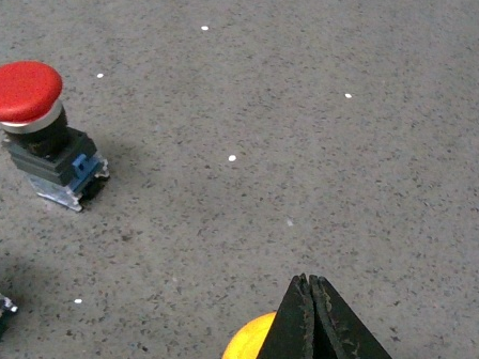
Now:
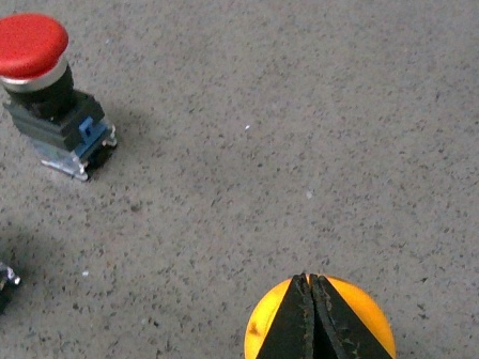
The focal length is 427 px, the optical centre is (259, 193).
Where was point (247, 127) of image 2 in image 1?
[232, 158]
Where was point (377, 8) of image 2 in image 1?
[357, 40]
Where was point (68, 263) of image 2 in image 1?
[63, 291]
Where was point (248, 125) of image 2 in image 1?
[233, 156]
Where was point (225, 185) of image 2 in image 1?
[210, 214]
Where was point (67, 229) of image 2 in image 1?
[62, 258]
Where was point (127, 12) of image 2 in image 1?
[120, 46]
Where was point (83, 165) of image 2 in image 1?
[77, 197]
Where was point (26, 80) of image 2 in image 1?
[23, 124]
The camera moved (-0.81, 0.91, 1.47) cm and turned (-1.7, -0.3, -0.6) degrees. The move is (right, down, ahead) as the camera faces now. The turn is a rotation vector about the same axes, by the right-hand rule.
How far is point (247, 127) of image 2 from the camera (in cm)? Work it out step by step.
Match in image 1: (232, 158)
Lens distortion: small
With the camera's turn undone = (232, 158) rotated by (1.7, 0.3, 0.6) degrees = (235, 145)
Shift in y = 145 − 127 = 18 px
Pixels from centre = 145 − 193 = -48 px
Depth = (focal length × move down − pixels from centre × move ahead) ÷ shift = (427 × 0.91 − (-48) × 1.47) ÷ 18 = (388.57 − (-70.56)) ÷ 18 = 459.13 ÷ 18 = 25.5 cm
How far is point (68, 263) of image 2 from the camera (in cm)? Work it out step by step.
Match in image 1: (63, 291)
Lens distortion: small
With the camera's turn undone = (63, 291) rotated by (1.7, 0.3, 0.6) degrees = (66, 276)
Shift in y = 276 − 263 = 13 px
Pixels from centre = 276 − 193 = 83 px
Depth = (focal length × move down − pixels from centre × move ahead) ÷ shift = (427 × 0.91 − 83 × 1.47) ÷ 13 = (388.57 − 122.01) ÷ 13 = 266.56 ÷ 13 = 20.5 cm
